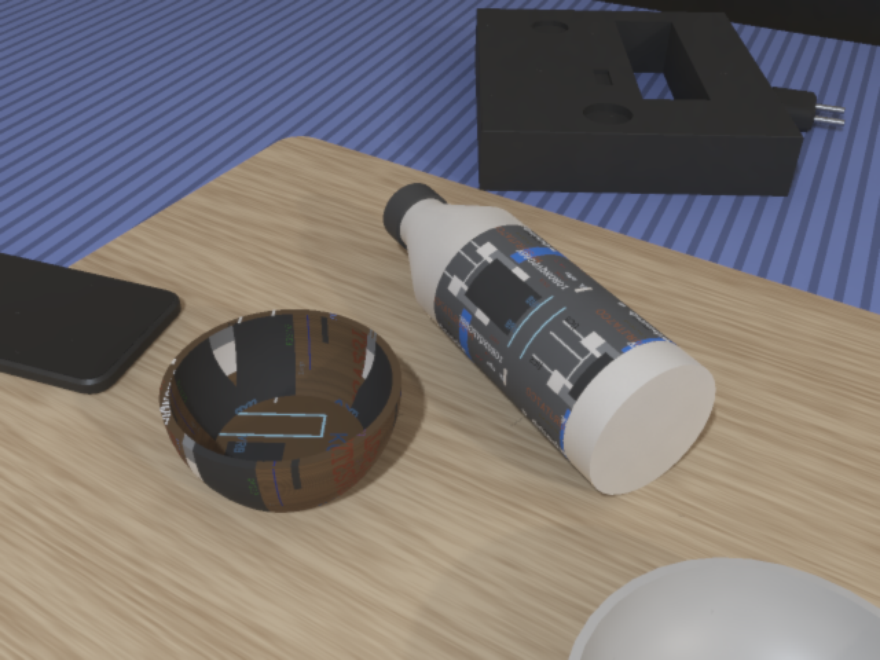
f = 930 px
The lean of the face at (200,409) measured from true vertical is 23 degrees.
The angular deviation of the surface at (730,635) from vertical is 49 degrees.
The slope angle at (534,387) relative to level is 76 degrees.
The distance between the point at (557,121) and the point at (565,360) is 22 cm.
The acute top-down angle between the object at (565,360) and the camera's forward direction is 32 degrees.
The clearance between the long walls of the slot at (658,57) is 4 cm.
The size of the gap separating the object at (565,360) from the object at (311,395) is 3 cm.
